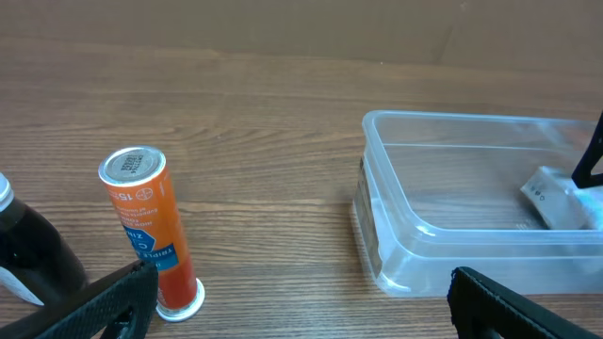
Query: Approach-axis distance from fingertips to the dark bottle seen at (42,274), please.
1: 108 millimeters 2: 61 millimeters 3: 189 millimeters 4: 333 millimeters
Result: 2
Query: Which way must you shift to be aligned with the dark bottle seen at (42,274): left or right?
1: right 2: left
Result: 2
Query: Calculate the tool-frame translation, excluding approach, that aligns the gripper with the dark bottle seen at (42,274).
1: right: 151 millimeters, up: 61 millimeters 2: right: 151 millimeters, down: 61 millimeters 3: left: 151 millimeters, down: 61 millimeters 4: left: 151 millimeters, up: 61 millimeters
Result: 3
